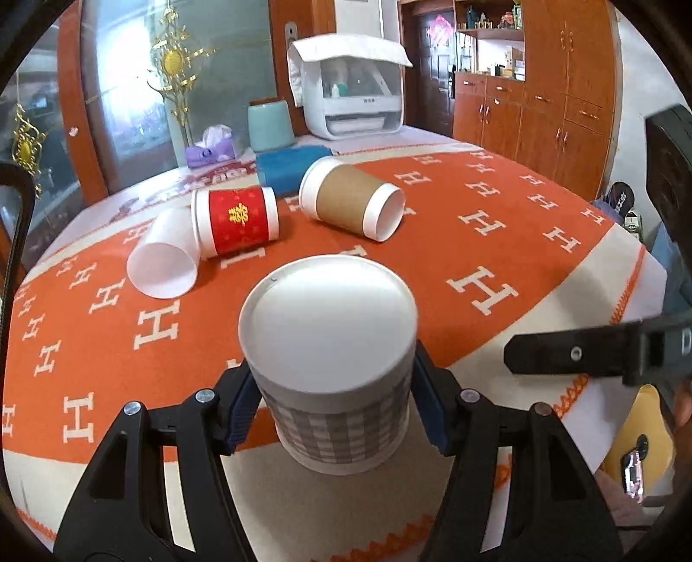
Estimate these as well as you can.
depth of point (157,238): 18.0 centimetres
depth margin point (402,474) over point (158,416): 3.5 centimetres
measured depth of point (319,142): 62.5 centimetres
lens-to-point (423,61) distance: 241.5 centimetres
